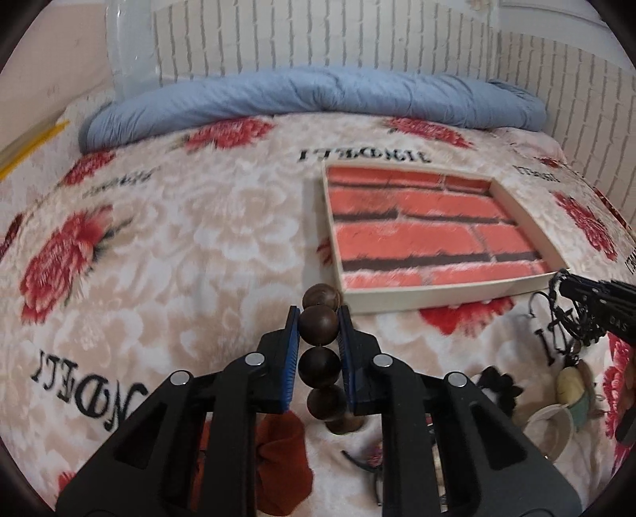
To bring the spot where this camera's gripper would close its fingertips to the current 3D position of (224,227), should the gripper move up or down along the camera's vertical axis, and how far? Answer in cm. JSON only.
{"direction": "up", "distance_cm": 6.6}

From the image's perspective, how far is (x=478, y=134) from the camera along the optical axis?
694mm

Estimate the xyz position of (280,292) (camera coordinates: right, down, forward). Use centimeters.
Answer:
(-3.4, 3.5, 22.0)

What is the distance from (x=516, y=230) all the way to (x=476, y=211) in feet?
0.266

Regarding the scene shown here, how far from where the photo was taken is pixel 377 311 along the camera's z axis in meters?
0.201

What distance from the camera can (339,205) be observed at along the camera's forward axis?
0.315m

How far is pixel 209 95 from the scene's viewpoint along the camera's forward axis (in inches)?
23.83

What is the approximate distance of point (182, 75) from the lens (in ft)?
2.641

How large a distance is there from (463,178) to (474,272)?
0.718ft

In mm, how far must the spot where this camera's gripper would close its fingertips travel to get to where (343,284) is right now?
58

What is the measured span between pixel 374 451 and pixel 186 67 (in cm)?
137.2

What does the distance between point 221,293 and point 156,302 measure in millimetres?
72

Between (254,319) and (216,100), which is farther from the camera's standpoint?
(216,100)

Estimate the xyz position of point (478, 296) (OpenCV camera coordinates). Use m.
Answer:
(0.156, 0.042, 0.200)

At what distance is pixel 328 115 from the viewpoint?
0.663 metres

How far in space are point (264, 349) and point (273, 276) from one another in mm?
148

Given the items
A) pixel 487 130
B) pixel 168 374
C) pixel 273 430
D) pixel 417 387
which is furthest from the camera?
pixel 487 130

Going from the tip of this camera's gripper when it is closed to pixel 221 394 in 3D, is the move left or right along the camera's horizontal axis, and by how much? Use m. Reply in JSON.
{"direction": "left", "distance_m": 0.027}

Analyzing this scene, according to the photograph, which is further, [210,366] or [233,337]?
[233,337]

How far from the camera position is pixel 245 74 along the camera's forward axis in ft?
2.189

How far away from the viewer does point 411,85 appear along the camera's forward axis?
678 mm

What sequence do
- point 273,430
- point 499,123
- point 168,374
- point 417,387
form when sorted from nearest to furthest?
point 417,387 < point 273,430 < point 168,374 < point 499,123

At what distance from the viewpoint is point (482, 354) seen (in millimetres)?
171

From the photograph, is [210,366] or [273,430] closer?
[273,430]

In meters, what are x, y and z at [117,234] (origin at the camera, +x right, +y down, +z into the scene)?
(-0.295, -0.028, 0.274)

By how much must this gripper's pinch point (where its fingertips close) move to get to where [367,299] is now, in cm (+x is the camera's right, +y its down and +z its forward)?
(3.9, 0.1, 5.6)

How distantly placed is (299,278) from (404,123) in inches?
26.24
